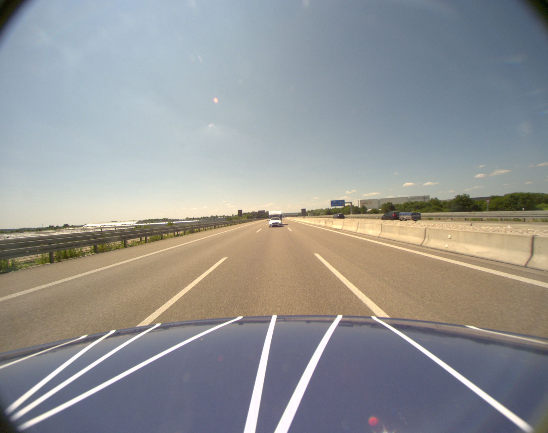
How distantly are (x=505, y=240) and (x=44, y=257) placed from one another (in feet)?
55.3

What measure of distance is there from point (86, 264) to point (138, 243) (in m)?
7.75

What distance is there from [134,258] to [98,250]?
3.96 meters

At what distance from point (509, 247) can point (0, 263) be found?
620 inches

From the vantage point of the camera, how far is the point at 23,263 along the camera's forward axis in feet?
28.8

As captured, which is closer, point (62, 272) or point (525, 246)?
point (525, 246)

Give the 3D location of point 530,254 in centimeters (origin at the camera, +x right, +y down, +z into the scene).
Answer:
(649, 95, 484)

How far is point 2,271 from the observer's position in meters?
6.97

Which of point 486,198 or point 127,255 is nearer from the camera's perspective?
point 127,255

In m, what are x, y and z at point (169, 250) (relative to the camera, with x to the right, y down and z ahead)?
(-5.69, 1.85, 10.55)

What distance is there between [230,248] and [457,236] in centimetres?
947

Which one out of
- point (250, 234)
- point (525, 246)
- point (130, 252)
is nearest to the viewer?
point (525, 246)

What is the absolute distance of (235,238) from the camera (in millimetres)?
15449

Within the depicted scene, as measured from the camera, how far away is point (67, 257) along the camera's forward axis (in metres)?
9.31

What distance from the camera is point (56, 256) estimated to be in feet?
29.9

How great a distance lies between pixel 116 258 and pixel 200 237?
322 inches

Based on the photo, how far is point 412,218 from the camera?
88.2 ft

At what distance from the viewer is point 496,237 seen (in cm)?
623

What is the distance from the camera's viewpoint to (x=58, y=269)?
7121 mm

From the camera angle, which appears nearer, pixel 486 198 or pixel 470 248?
pixel 470 248

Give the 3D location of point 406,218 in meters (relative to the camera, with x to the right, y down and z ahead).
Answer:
(19.20, 0.24, 28.00)

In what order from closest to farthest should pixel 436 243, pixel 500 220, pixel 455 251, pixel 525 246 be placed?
pixel 525 246, pixel 455 251, pixel 436 243, pixel 500 220

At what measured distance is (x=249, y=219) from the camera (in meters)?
63.4
